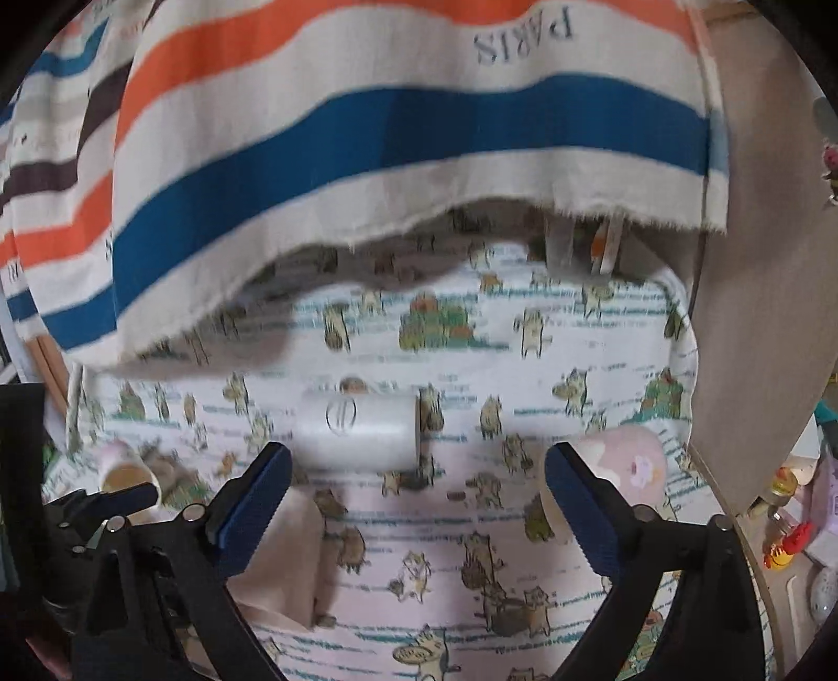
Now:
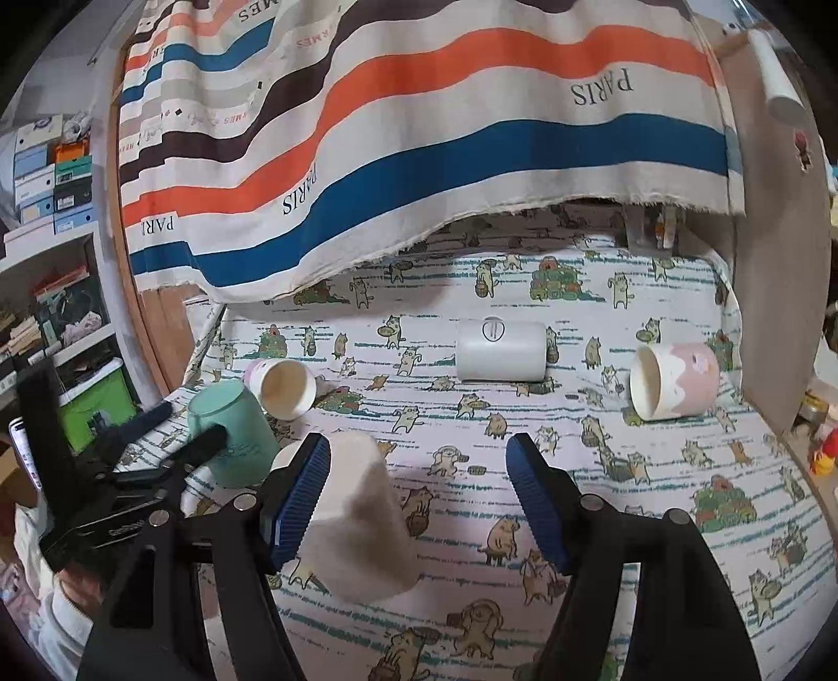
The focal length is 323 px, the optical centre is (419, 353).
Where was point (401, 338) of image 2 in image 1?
[249, 402]
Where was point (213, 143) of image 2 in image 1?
[53, 169]
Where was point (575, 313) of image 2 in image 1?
[466, 366]
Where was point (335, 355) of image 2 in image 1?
[188, 420]
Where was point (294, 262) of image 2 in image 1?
[114, 325]
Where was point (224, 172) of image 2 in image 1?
[62, 203]
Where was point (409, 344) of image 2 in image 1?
[258, 409]
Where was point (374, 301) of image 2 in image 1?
[212, 358]
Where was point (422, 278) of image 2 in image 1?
[259, 330]
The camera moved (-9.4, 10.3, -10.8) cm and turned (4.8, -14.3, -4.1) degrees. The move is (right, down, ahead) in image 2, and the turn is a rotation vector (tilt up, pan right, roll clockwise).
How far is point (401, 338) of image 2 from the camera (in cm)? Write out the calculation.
Match in image 1: (249, 402)
Lens distortion: too large to triangulate
Estimated depth ≈ 50.0 cm
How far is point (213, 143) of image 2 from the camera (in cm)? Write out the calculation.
Match in image 1: (53, 169)
Lens distortion: too large to triangulate
Estimated depth ≈ 44.1 cm
